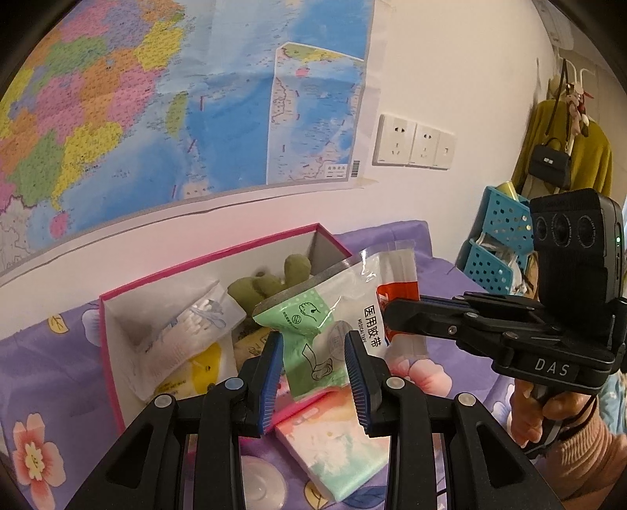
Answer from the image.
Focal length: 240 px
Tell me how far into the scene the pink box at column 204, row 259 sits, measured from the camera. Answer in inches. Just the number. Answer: 9.1
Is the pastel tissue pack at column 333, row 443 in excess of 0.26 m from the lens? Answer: no
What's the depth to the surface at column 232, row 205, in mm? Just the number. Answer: 271
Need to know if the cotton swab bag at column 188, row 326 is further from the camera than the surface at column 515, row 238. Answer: no
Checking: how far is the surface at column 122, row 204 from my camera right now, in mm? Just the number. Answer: 189
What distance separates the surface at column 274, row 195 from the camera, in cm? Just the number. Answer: 29.5
